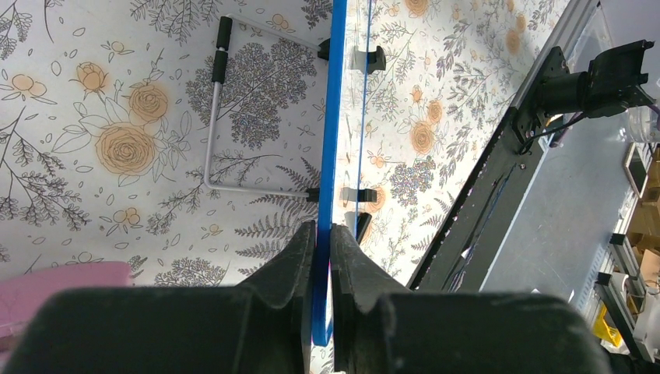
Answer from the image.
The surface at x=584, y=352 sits 0.031 m from the camera.
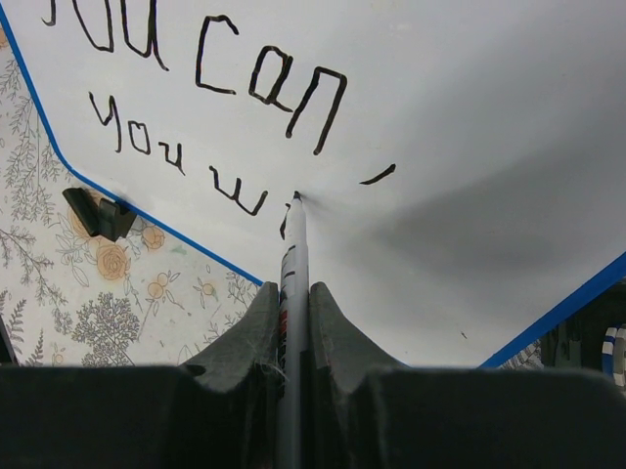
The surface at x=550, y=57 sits 0.112 m from the camera.
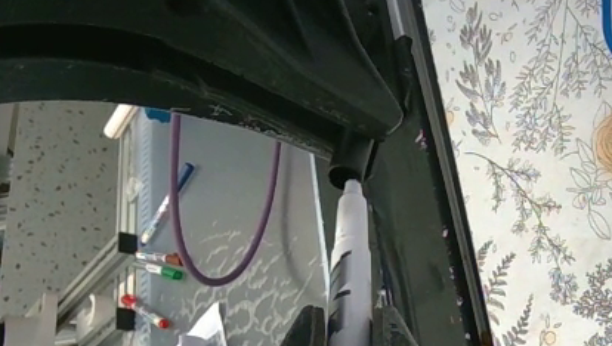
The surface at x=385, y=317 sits 0.127 m from the camera.
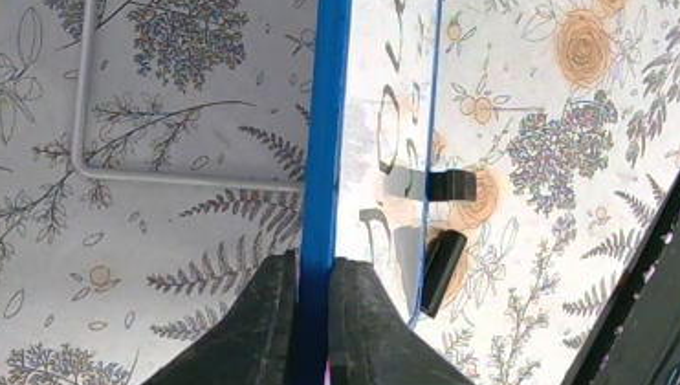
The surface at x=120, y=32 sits 0.297 m from the camera.
